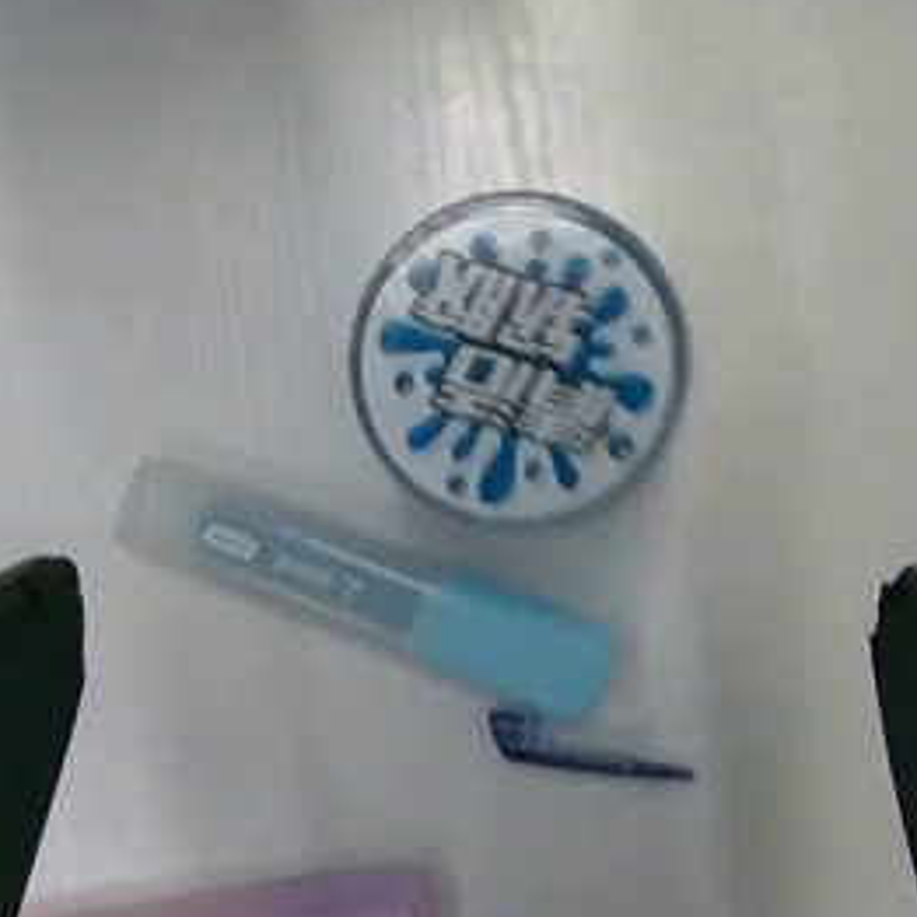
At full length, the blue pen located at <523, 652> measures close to 119 millimetres.
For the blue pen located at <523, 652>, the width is 22 millimetres.
